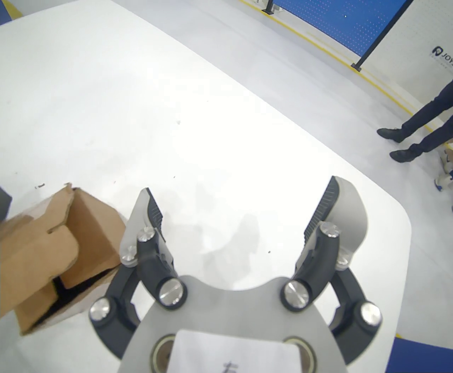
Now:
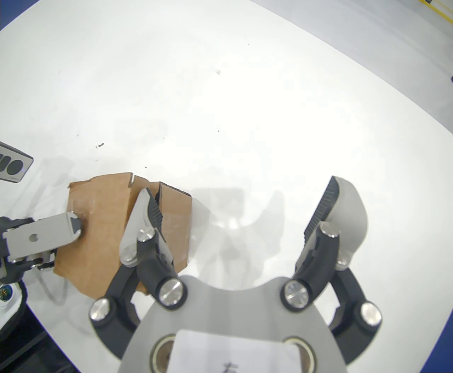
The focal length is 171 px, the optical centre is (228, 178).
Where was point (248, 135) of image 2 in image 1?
[203, 182]
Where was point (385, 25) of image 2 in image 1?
[322, 88]
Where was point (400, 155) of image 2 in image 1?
hidden
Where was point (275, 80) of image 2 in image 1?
[229, 134]
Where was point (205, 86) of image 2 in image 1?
[164, 133]
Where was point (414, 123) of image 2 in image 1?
[341, 175]
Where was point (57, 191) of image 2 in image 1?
out of view
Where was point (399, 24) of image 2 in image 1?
[333, 88]
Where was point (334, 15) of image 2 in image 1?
[282, 78]
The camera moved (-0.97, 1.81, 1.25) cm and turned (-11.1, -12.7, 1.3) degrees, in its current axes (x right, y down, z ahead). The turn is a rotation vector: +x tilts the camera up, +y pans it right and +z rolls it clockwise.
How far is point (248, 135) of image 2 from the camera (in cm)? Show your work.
Same point in image 1: (203, 182)
Lens distortion: small
With the camera's turn undone = (203, 182) rotated by (11.1, 12.7, -1.3) degrees = (241, 149)
Shift in y = 149 − 135 = 14 px
Pixels from centre = 149 − 178 = -29 px
Depth = (focal length × move down − pixels from centre × move ahead) / shift = (171 × 1.81 − (-29) × 1.25) / 14 = (309.51 − (-36.25)) / 14 = 345.76 / 14 = 24.7 cm
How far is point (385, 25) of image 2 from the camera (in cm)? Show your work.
Same point in image 1: (322, 88)
Lens distortion: too large to triangulate
Depth ≈ 124.8 cm
